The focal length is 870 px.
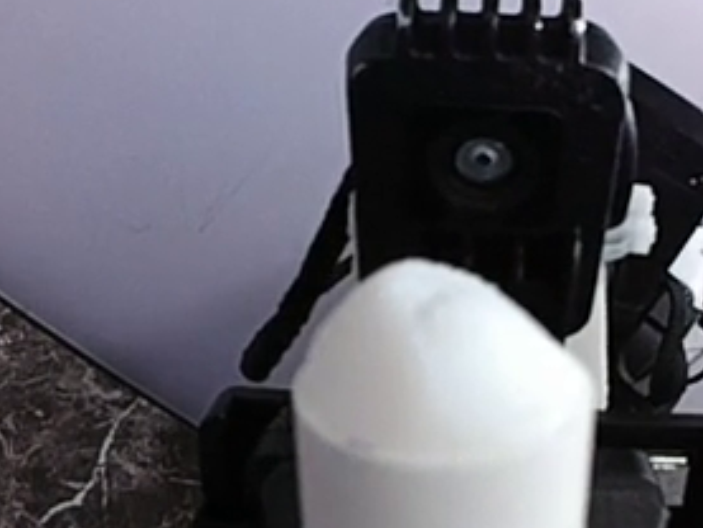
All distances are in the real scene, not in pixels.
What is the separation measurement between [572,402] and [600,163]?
0.066 metres

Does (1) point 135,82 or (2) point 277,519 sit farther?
(1) point 135,82

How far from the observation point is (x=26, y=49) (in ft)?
2.484

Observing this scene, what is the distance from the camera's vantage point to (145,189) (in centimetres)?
76.7

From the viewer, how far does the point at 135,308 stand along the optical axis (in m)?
0.799

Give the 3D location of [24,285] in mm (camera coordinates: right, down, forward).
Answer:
(-322, 20, 817)

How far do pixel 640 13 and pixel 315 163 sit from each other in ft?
0.969

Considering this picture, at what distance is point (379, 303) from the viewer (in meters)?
0.060

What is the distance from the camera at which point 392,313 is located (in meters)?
0.059

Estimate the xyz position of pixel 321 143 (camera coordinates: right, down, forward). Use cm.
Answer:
(-2.6, -10.1, 72.7)

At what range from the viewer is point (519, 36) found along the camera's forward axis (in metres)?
0.112

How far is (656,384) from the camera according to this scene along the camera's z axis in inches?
10.61

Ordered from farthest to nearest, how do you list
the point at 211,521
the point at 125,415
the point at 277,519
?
the point at 125,415
the point at 211,521
the point at 277,519

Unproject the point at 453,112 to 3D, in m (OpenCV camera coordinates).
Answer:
(0.014, -0.020, 0.116)

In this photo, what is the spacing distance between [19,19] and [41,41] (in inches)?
1.33

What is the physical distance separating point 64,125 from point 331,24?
265mm

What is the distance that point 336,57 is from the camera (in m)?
0.706

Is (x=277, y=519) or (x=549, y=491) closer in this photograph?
(x=549, y=491)

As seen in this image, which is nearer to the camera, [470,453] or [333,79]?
[470,453]

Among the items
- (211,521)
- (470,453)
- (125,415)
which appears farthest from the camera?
(125,415)

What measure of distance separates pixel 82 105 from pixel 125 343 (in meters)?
0.226

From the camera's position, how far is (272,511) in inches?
5.56

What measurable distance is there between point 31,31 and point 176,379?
0.352 m
